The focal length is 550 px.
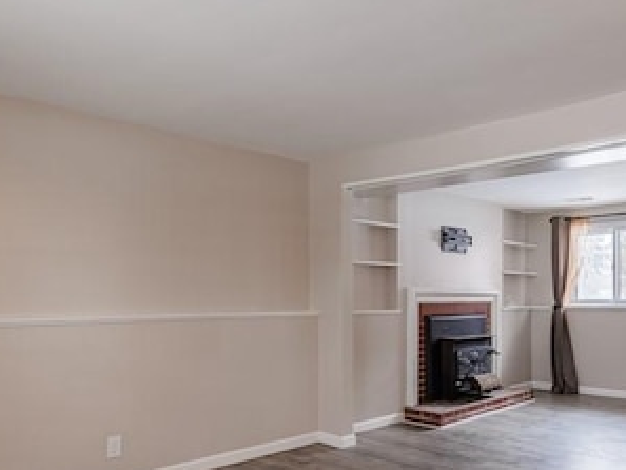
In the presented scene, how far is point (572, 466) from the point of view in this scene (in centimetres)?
367

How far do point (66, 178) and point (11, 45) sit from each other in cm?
101

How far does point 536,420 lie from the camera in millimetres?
5199

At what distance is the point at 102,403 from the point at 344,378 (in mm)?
1832

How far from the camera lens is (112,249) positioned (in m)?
3.92

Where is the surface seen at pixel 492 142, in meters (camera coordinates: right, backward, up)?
(1.22, -3.67, 0.61)

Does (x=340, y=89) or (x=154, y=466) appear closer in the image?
(x=340, y=89)

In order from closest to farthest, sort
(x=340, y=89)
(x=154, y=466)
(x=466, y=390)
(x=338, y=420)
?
(x=340, y=89) < (x=154, y=466) < (x=338, y=420) < (x=466, y=390)

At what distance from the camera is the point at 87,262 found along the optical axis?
12.5 ft

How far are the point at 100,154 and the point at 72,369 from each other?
1.38m

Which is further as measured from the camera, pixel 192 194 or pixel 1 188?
pixel 192 194

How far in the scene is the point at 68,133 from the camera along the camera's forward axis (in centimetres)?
385

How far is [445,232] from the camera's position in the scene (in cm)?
611

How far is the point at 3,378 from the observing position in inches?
134

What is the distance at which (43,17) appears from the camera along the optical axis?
2.66m

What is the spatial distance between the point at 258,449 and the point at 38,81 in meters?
2.87

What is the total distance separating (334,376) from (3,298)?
2.41 meters

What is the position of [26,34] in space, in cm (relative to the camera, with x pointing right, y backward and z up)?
(-123, -284, 86)

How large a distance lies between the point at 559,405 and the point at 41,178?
5.46 meters

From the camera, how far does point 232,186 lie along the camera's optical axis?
4.56 metres

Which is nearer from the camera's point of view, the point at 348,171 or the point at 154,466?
the point at 154,466

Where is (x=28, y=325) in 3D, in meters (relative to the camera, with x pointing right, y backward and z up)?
(-1.62, -3.52, -0.56)

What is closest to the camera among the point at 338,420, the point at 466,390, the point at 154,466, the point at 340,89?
the point at 340,89
